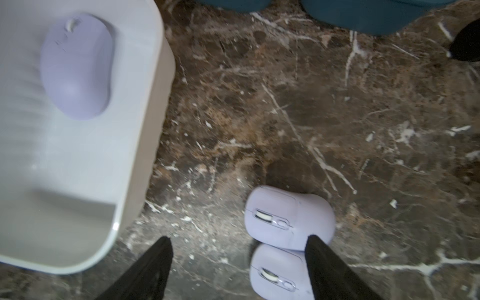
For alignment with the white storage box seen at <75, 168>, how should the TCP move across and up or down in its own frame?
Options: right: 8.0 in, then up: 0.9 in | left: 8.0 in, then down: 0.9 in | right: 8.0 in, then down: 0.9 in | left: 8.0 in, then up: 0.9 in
left: 8.0 in, then down: 0.9 in
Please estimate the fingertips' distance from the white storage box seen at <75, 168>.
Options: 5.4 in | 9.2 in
9.2 in
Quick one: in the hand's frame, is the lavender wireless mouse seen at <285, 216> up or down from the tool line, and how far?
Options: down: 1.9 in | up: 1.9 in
down: 1.9 in
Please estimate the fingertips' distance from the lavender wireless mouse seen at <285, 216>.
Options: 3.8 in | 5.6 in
3.8 in
